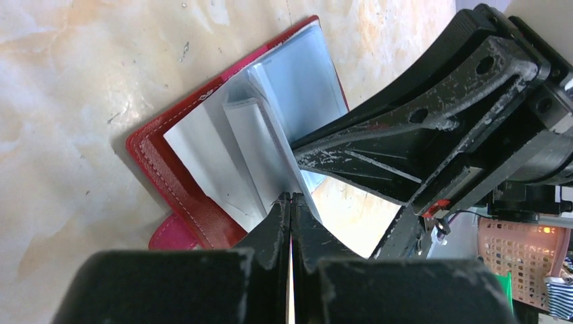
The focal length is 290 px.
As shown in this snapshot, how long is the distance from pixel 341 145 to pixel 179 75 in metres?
0.095

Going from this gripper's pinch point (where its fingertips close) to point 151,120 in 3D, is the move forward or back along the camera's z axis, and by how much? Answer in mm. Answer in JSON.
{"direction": "back", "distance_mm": 22}

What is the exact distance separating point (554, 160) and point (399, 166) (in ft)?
0.252

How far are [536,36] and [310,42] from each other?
0.127 m

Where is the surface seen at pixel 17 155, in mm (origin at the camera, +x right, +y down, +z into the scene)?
(-90, -2, 95)

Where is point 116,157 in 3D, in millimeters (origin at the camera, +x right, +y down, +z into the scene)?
(-71, -2, 118)

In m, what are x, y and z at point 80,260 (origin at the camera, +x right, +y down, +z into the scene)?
(-0.080, 0.038, 0.109)

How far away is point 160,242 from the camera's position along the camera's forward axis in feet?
0.434

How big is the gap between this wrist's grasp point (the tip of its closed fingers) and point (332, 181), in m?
0.098

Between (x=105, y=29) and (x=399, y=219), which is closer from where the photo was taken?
(x=105, y=29)

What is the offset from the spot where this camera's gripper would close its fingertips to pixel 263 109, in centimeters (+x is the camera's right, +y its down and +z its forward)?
(-1.4, -4.6, -0.1)

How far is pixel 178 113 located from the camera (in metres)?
0.137

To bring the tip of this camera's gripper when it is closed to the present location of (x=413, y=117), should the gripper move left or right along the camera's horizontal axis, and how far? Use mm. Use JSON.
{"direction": "right", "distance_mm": 61}

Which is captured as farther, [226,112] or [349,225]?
[349,225]

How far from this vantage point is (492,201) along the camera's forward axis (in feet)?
1.336

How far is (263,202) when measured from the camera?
170 mm

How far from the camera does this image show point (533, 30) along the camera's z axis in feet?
0.440

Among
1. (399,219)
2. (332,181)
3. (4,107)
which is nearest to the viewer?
(4,107)

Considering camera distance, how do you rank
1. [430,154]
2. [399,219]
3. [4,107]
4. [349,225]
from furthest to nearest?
[399,219], [349,225], [430,154], [4,107]

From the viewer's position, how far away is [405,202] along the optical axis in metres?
0.182

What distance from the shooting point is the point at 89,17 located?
108 millimetres

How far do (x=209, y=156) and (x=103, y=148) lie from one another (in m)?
0.049

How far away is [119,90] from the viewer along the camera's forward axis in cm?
11.7

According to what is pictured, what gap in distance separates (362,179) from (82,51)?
155 mm

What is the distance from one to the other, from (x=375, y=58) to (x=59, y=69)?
0.264m

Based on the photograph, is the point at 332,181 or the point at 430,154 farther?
the point at 332,181

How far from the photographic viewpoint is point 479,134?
13.9 cm
